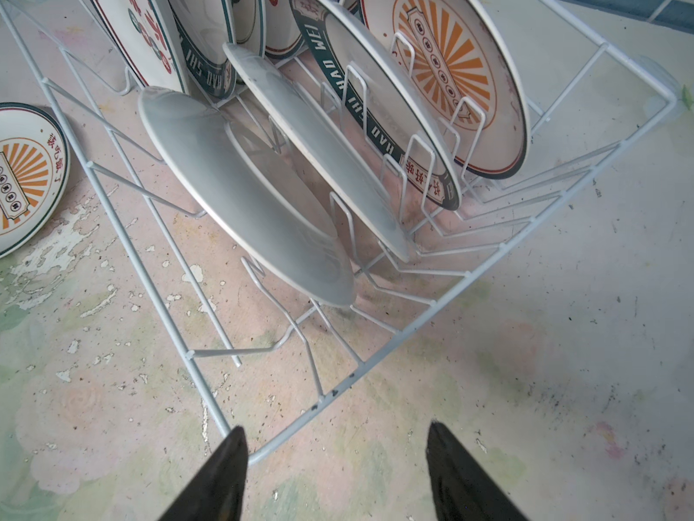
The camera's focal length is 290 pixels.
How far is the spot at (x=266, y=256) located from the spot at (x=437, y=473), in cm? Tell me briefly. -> Straight-line distance, the spot at (x=266, y=256) to the spot at (x=437, y=473): 9.6cm.
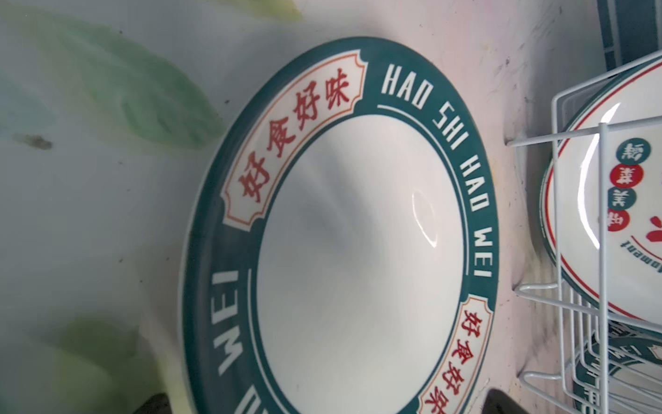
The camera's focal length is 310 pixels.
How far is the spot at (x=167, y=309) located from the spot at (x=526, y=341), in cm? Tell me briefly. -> Straight-line distance, the spot at (x=167, y=309) to the spot at (x=526, y=341): 30.6cm.
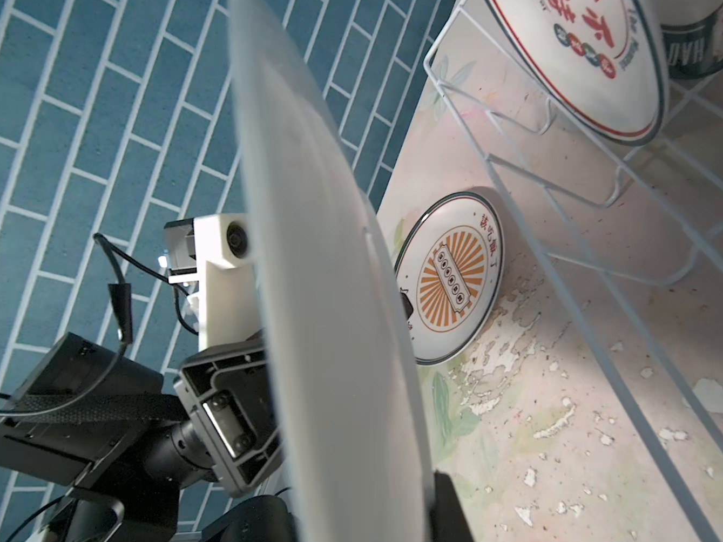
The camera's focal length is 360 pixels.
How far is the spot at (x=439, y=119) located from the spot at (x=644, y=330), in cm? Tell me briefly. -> Straight-line distance, the spot at (x=439, y=119) to the spot at (x=644, y=330): 39.4cm.
